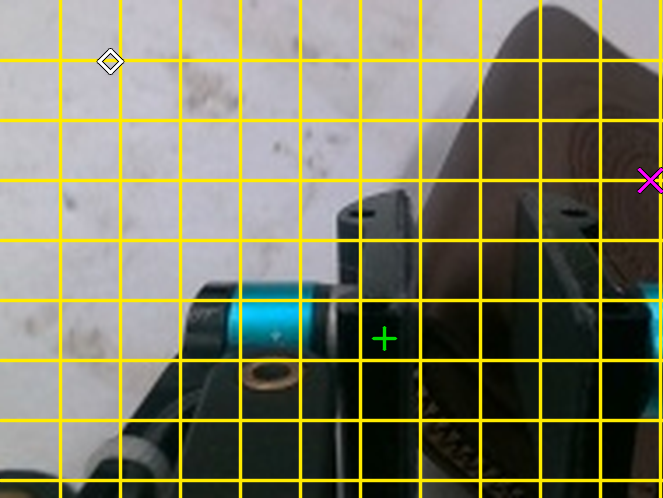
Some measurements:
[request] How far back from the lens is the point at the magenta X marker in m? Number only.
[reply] 0.175
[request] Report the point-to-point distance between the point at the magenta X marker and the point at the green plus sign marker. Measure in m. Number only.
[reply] 0.121
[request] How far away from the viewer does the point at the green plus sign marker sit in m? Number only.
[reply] 0.080
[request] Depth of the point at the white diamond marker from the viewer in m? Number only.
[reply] 0.177
